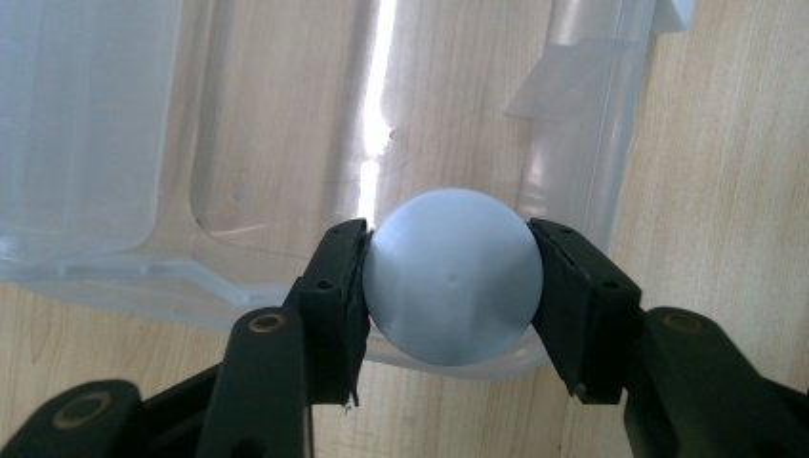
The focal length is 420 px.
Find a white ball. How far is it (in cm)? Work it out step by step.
Position in the image: (453, 262)
Edges: (368, 305), (536, 249)
Size in the image = sqrt((536 - 368)^2 + (305 - 249)^2) = 177 px
Actual size: about 3.7 cm
Distance = focal length * actual size / size in the image = 420 * 3.7 / 177 = 8.8 cm
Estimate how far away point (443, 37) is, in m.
0.210
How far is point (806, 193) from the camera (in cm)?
20.4
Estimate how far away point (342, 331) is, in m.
0.073
